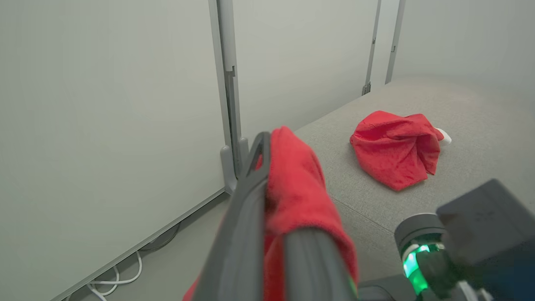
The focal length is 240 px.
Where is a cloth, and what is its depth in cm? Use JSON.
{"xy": [395, 144], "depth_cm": 44.4}
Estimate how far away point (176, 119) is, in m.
0.640
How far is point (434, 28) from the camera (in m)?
1.166
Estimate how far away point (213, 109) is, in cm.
72.3
